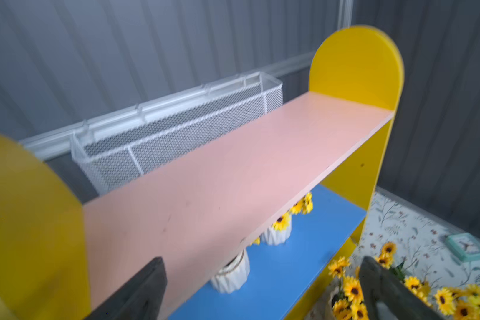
Question: Could the fingertips reach the blue board @ (286, 266) only by traveling more than 20 centimeters in a straight line?
Answer: Yep.

Question: Does 41 centimeters of forward motion overshoot the white sunflower pot @ (231, 277), in terms of where the gripper's fingertips end up?
Answer: Yep.

Question: In this image, should the gripper shift left or right to widen the gap between itself and the white sunflower pot @ (231, 277)?
Answer: Right.

